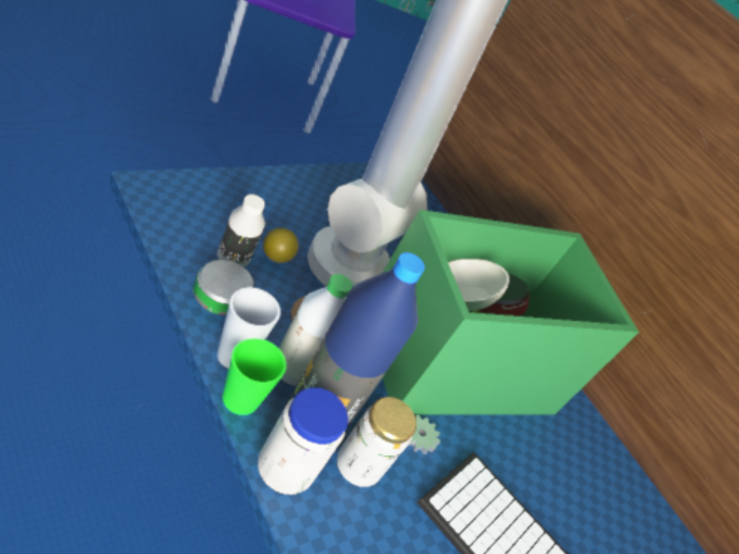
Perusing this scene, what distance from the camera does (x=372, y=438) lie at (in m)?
0.856

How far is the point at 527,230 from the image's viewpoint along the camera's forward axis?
1.085 metres

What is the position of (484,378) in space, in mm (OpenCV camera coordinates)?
(164, 145, 1012)

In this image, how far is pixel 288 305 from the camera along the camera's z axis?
3.578 ft

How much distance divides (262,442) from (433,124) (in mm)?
483

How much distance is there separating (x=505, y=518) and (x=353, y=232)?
0.463m

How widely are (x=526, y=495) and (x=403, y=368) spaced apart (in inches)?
10.03

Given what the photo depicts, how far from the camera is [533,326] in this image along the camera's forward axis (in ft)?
3.071

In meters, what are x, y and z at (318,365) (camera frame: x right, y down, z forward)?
(-0.062, 0.108, 0.868)

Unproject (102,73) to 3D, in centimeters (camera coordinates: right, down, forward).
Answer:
(-97.7, -74.3, 256.7)

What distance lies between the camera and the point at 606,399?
1.251 m

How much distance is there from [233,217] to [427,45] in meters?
0.374

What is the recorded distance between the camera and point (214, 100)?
2.721m

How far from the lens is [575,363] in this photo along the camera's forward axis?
1043 millimetres

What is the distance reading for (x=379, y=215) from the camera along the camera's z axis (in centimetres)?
103.6

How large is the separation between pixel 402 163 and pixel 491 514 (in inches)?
19.60

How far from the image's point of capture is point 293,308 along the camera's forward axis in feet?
3.558
